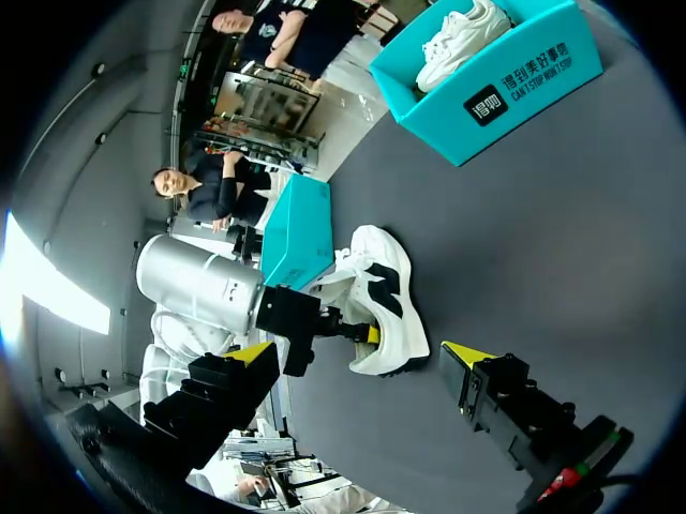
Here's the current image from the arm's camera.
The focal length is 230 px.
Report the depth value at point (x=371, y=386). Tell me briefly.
In this image, the depth of point (x=371, y=386) is roughly 42.8 cm.
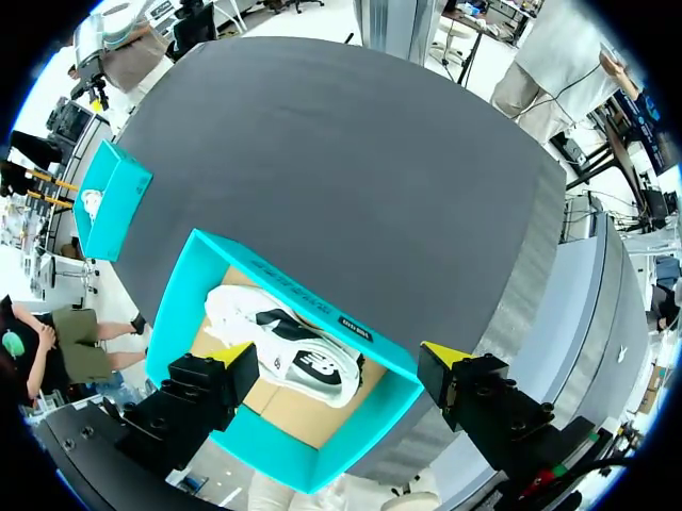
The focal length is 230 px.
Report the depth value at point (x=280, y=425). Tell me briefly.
In this image, the depth of point (x=280, y=425) is roughly 36.2 cm.
